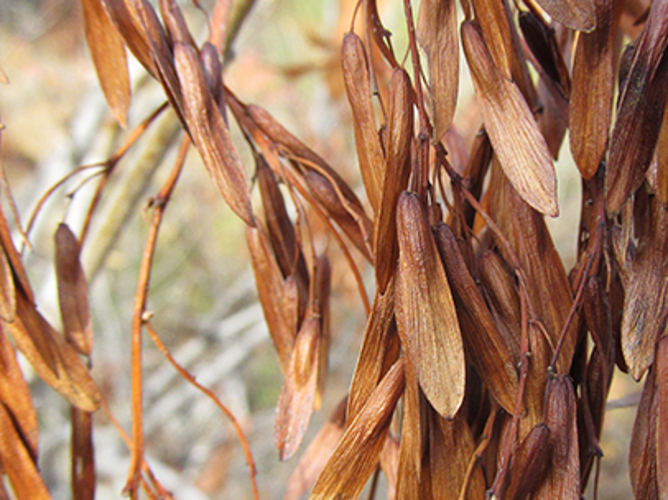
- the seed pod at (428, 311) aperture needed: 8 mm.
- the seed pod at (428, 311) overall length: 31 mm.
